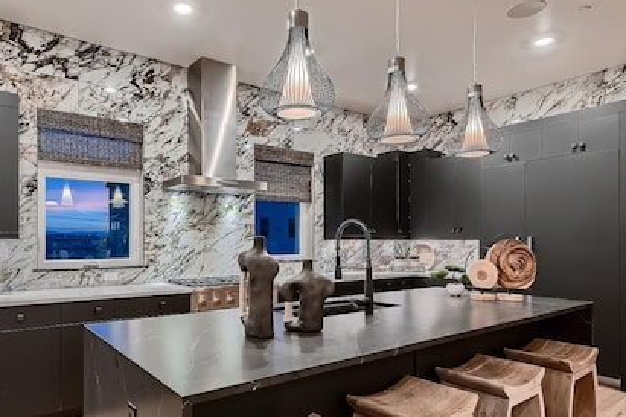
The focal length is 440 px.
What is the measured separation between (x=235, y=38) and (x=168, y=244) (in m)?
1.93

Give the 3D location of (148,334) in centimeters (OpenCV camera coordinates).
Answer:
(-70, 53, 177)

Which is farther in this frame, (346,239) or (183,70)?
(346,239)

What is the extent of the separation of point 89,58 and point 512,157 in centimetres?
418

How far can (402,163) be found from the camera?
6.07 m

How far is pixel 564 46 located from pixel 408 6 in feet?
5.56

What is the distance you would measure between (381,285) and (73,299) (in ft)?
10.6

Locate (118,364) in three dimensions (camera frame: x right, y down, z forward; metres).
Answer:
(-0.72, 0.58, 1.54)

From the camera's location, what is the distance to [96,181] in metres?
3.78

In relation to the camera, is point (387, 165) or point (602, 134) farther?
point (387, 165)

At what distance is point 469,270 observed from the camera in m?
3.02

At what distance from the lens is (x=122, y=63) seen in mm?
3871

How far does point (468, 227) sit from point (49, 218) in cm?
447

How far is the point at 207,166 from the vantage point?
4.02 m

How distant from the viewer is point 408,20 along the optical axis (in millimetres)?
3597

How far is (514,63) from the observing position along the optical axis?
459cm

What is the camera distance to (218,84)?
4.15m

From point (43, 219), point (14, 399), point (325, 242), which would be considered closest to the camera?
point (14, 399)

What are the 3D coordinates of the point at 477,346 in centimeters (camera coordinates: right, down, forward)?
(93, 80, 264)

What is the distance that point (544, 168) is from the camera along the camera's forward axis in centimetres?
463

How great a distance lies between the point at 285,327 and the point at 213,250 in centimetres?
263

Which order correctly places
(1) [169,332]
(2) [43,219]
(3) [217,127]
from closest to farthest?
1. (1) [169,332]
2. (2) [43,219]
3. (3) [217,127]

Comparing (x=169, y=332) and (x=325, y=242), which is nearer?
(x=169, y=332)
